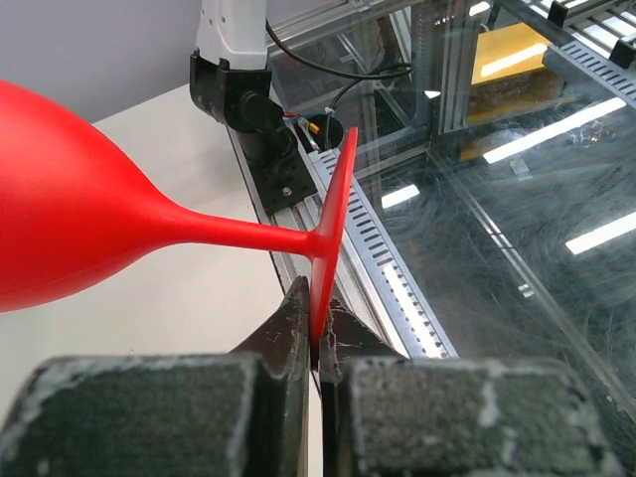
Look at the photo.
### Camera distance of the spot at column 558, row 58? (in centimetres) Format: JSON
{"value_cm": 52.2}

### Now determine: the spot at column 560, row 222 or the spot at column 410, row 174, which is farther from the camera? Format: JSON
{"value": "spot at column 410, row 174"}

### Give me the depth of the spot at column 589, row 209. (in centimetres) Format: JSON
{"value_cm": 39.5}

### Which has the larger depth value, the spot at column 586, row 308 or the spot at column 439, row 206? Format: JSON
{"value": "spot at column 439, row 206"}

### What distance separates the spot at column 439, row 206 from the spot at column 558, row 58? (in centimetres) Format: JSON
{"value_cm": 29.9}

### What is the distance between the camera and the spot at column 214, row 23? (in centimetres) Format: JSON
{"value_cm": 37.2}

